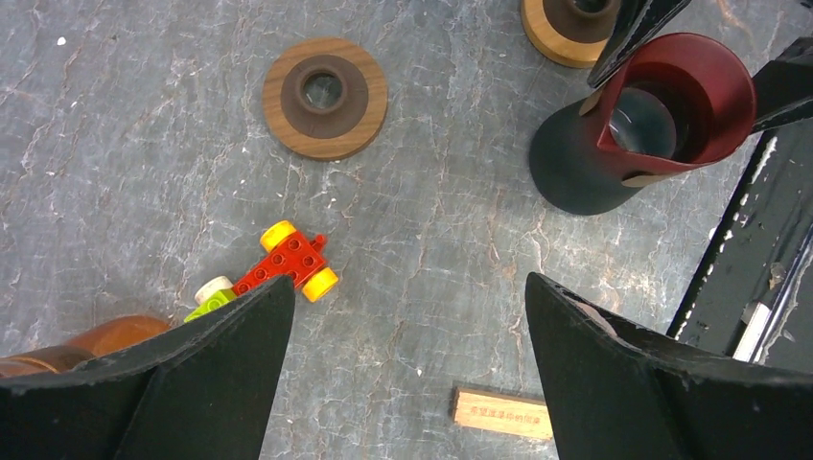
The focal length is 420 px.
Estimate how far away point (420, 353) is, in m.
0.325
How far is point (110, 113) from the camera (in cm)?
33.7
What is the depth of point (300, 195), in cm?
33.4
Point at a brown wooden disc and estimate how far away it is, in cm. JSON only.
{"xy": [326, 133], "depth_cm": 32.5}
